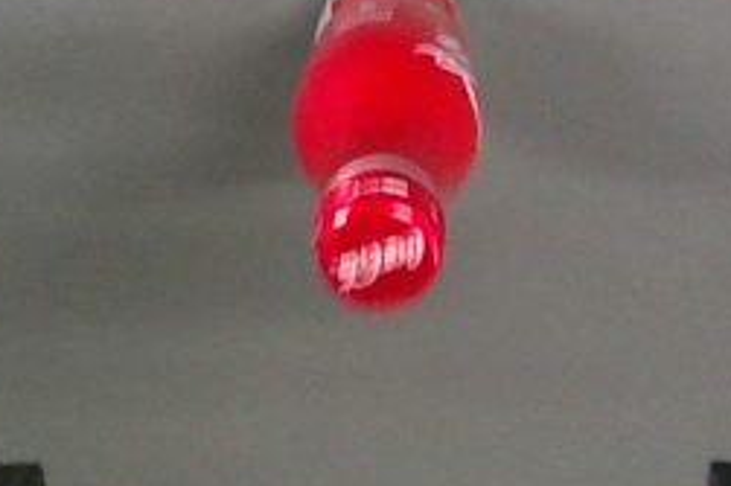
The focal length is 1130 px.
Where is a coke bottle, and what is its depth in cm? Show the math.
Position in the image: (353, 117)
Edges: (295, 132), (479, 132)
Size in the image = 479 - 295 = 184 px
Actual size ~ 4.4 cm
Distance from the camera = focal length * actual size / size in the image = 1130 * 4.4 / 184 = 27.0 cm
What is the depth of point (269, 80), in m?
0.399
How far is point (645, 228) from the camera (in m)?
0.421
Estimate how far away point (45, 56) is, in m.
0.396
